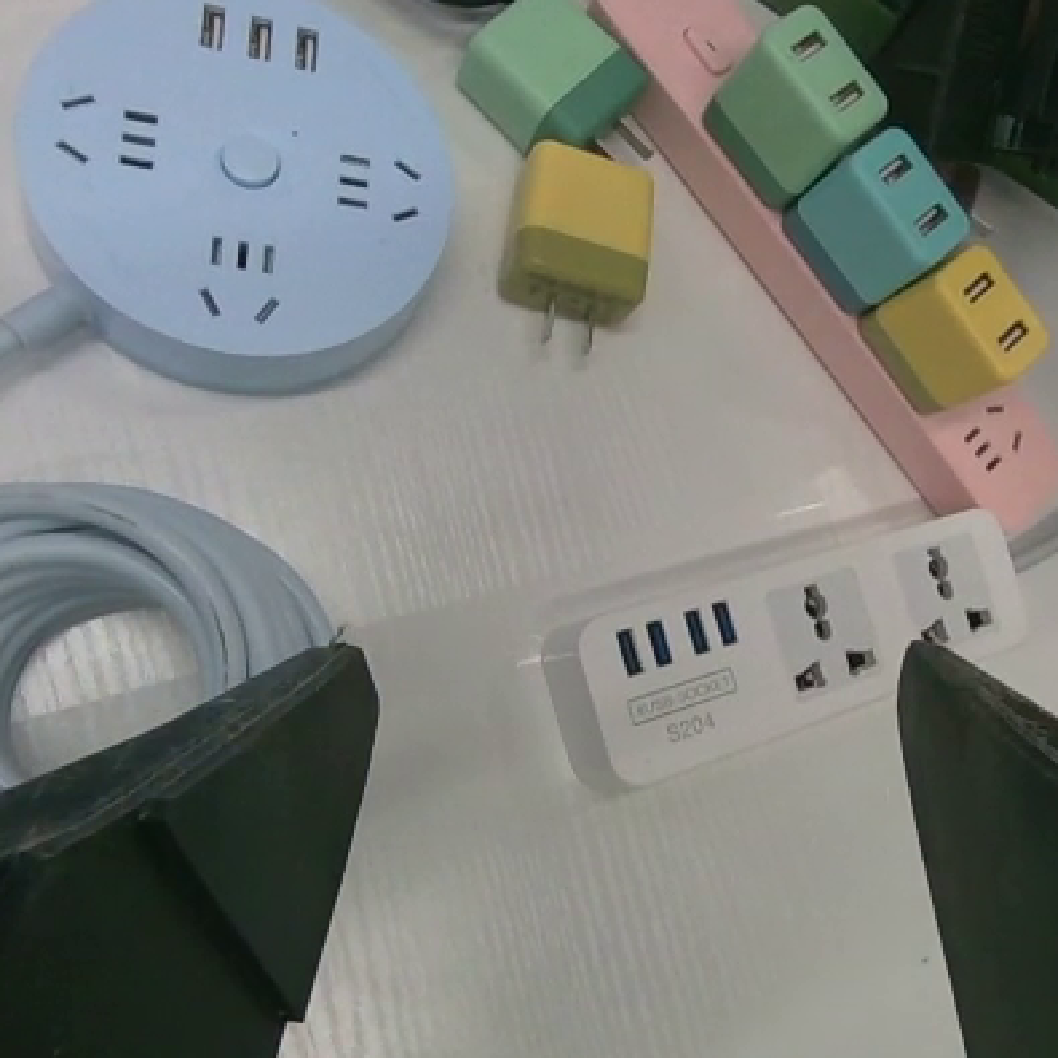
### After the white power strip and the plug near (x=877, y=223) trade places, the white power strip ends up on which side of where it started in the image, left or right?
right

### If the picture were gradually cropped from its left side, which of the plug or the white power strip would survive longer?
the plug

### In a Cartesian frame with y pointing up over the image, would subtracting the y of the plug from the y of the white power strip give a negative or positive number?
negative

